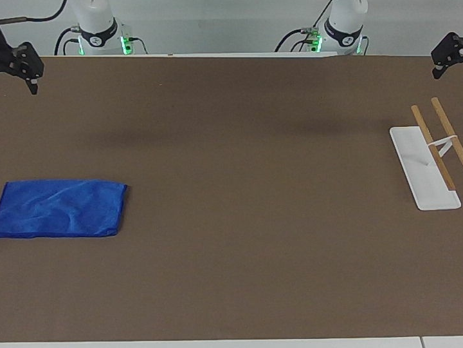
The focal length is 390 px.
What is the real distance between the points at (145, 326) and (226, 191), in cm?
34.5
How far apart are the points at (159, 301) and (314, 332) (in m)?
0.320
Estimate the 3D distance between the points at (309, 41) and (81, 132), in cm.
86.1
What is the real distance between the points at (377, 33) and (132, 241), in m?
1.683
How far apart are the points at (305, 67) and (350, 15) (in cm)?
22.0
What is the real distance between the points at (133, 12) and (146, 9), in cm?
6.3
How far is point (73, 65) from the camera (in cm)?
121.2
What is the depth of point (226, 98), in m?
1.146
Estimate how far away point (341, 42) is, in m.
1.317
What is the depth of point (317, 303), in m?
0.824
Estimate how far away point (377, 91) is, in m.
1.168
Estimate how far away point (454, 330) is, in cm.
79.9
